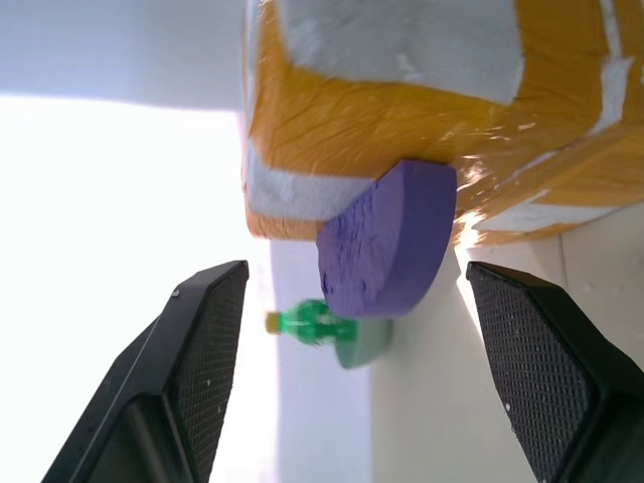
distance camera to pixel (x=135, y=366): 6.3 centimeters
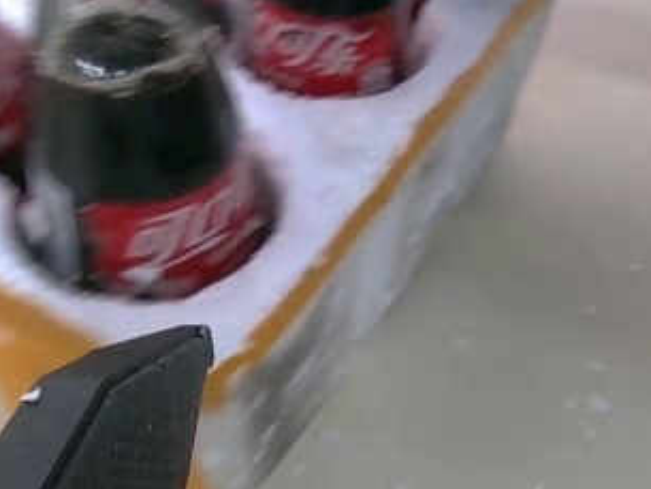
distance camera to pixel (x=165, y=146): 19.5 centimeters
